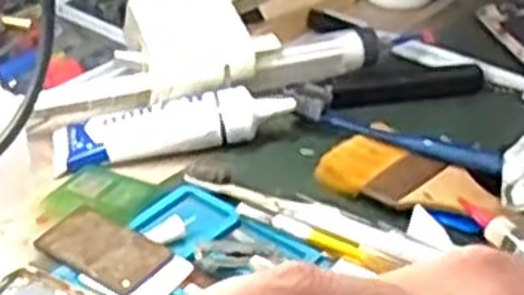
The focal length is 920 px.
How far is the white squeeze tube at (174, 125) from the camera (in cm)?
51.6
